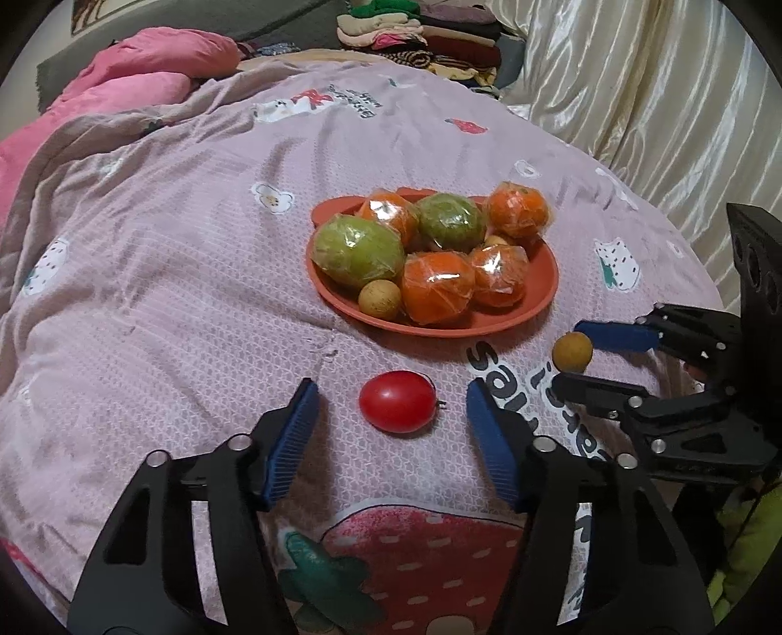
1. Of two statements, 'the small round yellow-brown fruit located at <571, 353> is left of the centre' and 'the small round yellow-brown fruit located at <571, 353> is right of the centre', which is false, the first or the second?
The first
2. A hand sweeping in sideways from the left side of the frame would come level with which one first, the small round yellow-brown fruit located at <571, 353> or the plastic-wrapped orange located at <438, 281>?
The plastic-wrapped orange
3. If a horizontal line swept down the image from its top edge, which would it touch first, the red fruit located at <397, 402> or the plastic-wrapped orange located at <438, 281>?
The plastic-wrapped orange
